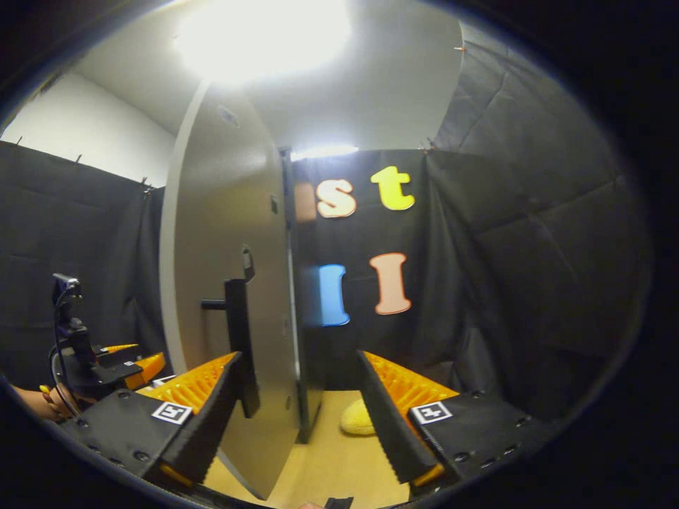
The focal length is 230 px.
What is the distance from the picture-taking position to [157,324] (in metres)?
0.882

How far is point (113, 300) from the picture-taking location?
75.6 centimetres

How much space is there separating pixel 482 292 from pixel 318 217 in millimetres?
783

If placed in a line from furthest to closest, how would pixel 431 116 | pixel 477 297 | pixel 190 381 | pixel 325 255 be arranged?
pixel 431 116, pixel 325 255, pixel 477 297, pixel 190 381

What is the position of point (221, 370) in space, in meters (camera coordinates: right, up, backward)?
(-0.066, -0.078, -0.102)

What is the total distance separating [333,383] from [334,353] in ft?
0.538

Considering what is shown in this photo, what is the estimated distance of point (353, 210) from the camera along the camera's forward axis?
39.14 inches

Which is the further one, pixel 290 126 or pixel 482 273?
pixel 290 126

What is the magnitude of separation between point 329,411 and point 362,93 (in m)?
2.097

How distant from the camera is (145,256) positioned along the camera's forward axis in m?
0.929

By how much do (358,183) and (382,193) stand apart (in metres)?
0.126

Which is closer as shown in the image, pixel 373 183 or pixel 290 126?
pixel 373 183

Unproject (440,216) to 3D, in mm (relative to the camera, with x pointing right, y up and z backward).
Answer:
(463, 191, -933)

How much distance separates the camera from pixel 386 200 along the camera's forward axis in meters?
0.996

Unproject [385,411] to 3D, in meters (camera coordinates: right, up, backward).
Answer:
(0.026, -0.081, -0.079)

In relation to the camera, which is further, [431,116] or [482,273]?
[431,116]

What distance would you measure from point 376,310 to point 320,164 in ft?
2.733

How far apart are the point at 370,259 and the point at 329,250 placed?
17.9 centimetres

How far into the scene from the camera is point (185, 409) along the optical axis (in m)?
0.052

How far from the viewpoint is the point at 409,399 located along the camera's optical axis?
0.081 metres

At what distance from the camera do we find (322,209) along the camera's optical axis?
0.996 metres

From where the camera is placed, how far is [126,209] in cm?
87.2

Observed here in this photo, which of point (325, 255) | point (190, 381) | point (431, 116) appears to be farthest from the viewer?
point (431, 116)
